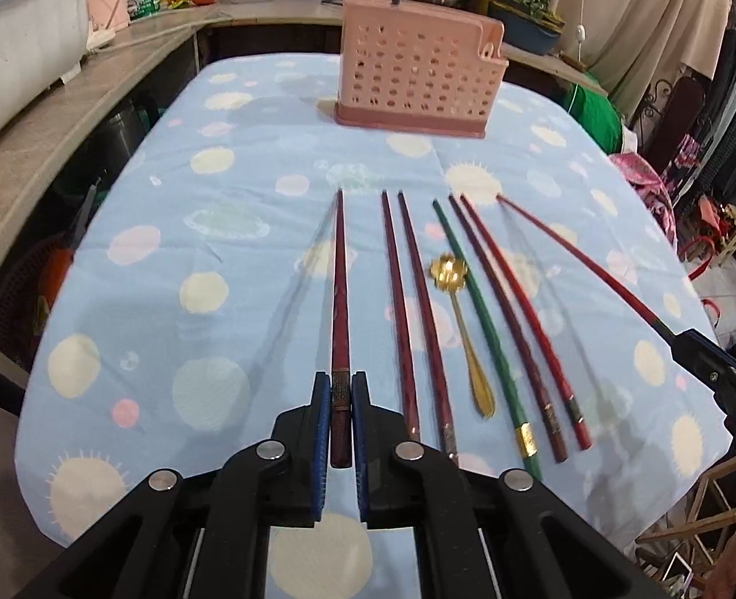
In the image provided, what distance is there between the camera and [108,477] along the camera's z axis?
14.2cm

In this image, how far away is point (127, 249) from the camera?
0.229 metres

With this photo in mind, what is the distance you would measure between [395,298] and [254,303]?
0.308 feet

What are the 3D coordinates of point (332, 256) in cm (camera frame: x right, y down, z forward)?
(-2.6, -3.1, 25.3)

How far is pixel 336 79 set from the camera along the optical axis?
0.441m

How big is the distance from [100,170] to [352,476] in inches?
25.45

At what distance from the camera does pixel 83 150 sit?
17.17 inches

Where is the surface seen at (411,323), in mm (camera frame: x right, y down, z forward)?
(29, 16, 232)

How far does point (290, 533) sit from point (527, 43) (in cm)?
112.6

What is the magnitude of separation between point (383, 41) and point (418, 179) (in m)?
0.150

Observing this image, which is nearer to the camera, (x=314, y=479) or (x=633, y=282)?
(x=314, y=479)

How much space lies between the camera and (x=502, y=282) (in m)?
0.264

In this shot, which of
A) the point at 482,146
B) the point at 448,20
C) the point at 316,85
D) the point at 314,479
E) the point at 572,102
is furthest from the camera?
the point at 572,102

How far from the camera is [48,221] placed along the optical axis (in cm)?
44.4

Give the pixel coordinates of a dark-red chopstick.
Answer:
(340,285)

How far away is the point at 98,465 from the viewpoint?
144mm

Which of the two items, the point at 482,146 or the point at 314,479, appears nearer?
the point at 314,479

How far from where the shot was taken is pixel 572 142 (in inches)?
17.88
